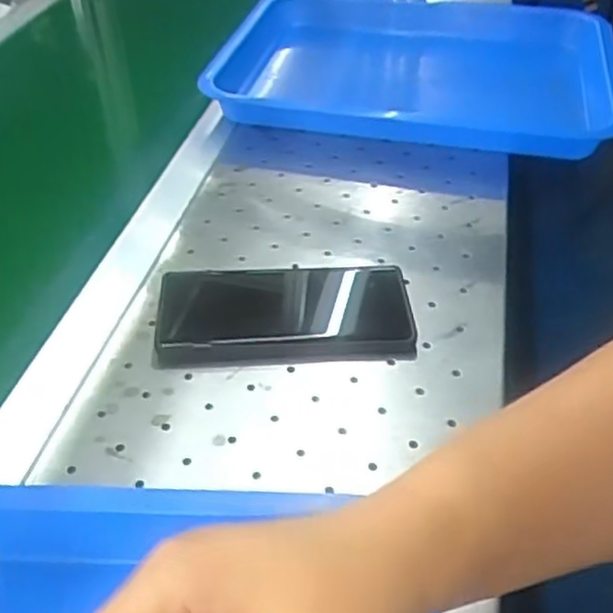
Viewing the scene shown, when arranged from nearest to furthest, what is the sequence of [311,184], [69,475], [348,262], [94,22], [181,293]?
[69,475]
[181,293]
[348,262]
[311,184]
[94,22]

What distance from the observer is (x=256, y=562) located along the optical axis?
0.19 metres

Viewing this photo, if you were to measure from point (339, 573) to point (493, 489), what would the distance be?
0.07 metres

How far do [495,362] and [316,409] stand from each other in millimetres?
113

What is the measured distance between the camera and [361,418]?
404 millimetres

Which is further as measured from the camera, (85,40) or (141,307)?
(85,40)

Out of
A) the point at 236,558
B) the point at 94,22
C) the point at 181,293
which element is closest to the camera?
the point at 236,558

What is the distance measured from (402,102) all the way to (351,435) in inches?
19.05

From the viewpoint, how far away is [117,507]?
0.33 metres

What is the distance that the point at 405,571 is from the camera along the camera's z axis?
20.2cm

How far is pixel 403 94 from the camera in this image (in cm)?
77.0

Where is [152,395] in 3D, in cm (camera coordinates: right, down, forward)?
(-9.1, 5.3, 41.7)

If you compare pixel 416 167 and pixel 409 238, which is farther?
pixel 416 167

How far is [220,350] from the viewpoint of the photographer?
1.422ft

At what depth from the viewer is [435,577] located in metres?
0.21

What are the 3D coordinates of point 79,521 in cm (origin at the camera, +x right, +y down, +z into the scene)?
(-10.7, 10.1, 32.7)

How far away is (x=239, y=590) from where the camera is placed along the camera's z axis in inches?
7.37

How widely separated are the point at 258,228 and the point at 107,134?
840 mm

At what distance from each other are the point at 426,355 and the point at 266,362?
0.324 ft

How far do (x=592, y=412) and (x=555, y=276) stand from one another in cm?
156.1

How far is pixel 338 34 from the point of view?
0.83m

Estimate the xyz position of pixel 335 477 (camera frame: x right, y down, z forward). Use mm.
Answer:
(15, 91, 377)
